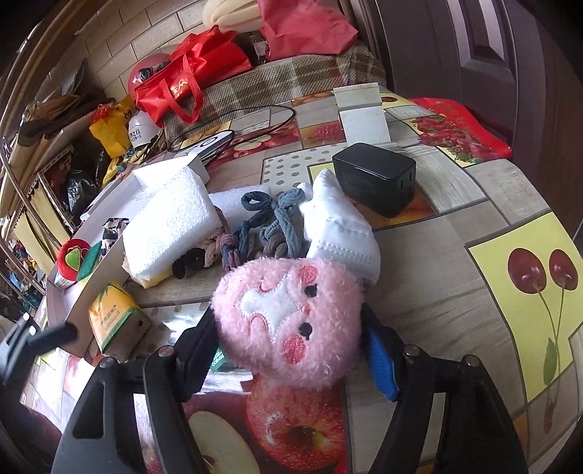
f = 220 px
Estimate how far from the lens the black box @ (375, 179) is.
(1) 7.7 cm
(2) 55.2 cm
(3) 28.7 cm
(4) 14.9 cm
(4)

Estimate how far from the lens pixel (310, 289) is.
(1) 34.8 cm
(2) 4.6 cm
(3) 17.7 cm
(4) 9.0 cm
(4)

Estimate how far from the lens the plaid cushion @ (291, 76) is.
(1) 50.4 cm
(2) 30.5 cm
(1)

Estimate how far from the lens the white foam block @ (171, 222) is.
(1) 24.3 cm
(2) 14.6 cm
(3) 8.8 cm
(2)

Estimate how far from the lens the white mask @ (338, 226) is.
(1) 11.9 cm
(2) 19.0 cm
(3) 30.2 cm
(1)

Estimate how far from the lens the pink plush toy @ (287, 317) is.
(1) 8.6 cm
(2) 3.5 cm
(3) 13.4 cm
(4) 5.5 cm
(1)

